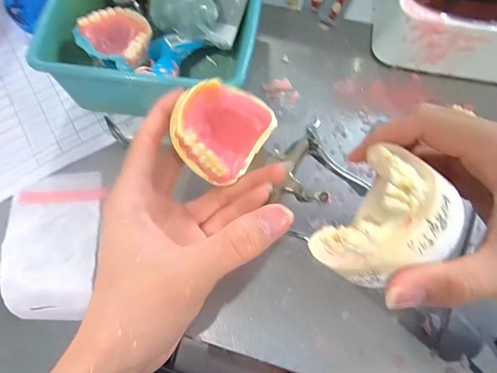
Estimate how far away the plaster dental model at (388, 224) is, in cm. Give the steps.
Opposite edges: (430, 166), (353, 283)
Physical size ≈ 7.2 cm
Size in the image = √((430 - 353)² + (283 - 166)²) = 140 px
Focal length ≈ 330 px
Depth = focal length · physical size / size in the image = 330 · 7.2 / 140 = 17.0 cm
